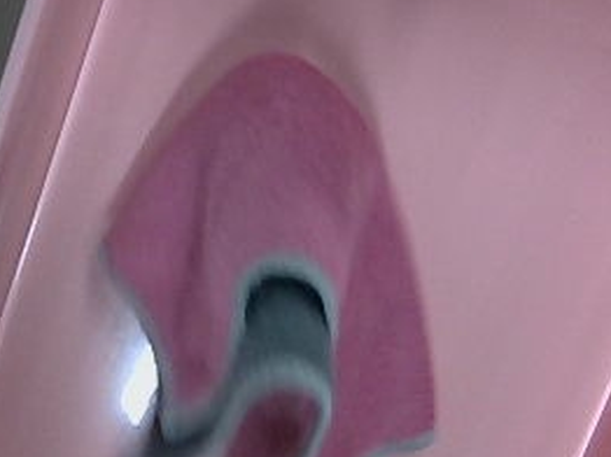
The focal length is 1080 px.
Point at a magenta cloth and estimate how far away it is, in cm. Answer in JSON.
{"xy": [264, 185], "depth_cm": 35.9}
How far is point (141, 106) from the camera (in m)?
0.368
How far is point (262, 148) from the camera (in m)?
0.359
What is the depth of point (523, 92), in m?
0.374
